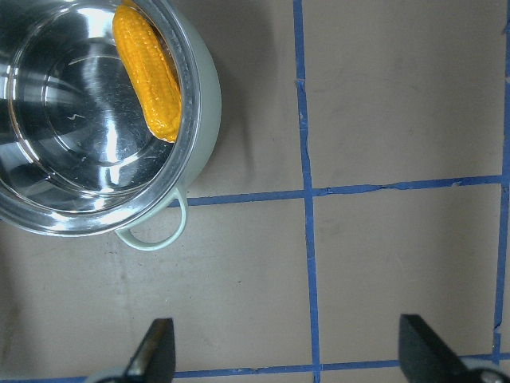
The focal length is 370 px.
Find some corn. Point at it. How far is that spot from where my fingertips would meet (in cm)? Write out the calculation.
Where the fingertips would meet: pixel (284, 327), depth ≈ 16.0 cm
Corn: pixel (144, 59), depth ≈ 33.9 cm
Forward = object depth − fingertip depth = 33.9 − 16.0 = 17.9 cm
Right of the fingertips ≈ -11.7 cm
Down from the fingertips ≈ -17.9 cm
Distance = √(forward² + right² + down²) = √(17.9² + (-11.7)² + (-17.9)²) = 27.9 cm
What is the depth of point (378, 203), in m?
0.448
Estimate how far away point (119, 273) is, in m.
0.474
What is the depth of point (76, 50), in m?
0.393
